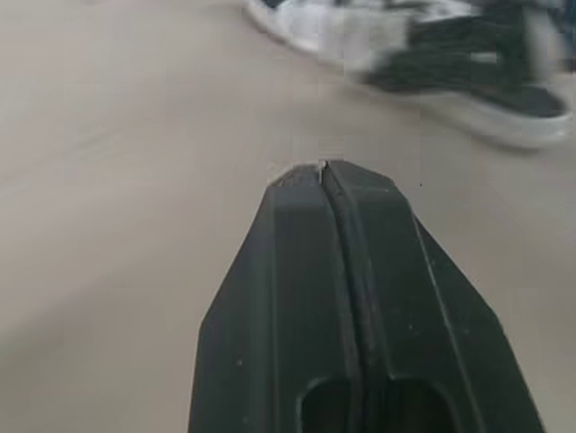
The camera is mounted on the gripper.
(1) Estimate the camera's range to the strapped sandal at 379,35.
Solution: About 40.4 centimetres.
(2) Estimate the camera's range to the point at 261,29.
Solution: About 51.9 centimetres.
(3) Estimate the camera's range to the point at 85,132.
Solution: About 31.0 centimetres.
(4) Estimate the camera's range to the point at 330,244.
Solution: About 7.0 centimetres.
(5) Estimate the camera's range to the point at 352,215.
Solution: About 7.3 centimetres.
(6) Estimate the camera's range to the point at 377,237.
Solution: About 7.1 centimetres.
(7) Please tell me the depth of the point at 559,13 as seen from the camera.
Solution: Roughly 33.6 centimetres.
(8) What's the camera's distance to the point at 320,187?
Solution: About 8.0 centimetres.
